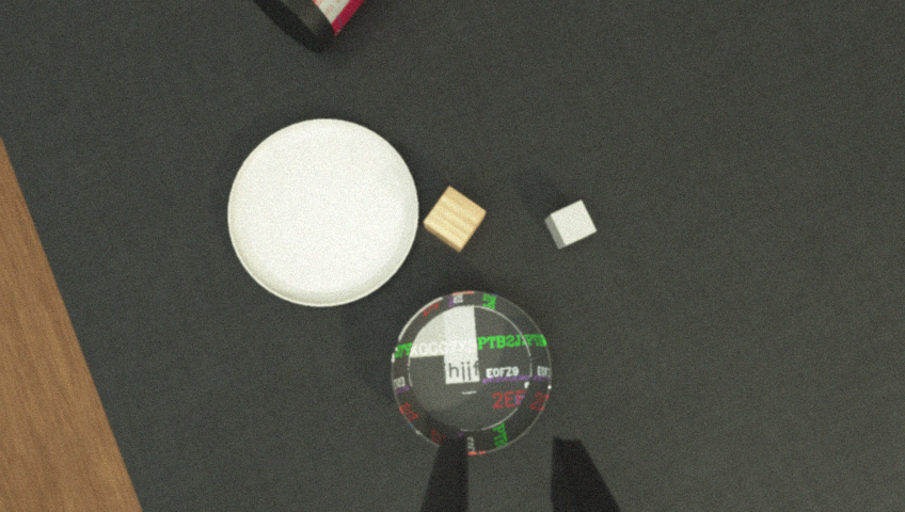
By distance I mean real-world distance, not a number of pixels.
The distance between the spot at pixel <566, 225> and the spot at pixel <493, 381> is 124mm.
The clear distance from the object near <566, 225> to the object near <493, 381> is 56mm.
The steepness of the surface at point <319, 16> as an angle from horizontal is 60 degrees.
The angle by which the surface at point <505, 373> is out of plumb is 90 degrees.
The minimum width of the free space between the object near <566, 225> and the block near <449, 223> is 47mm.
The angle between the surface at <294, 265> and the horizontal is 0 degrees.
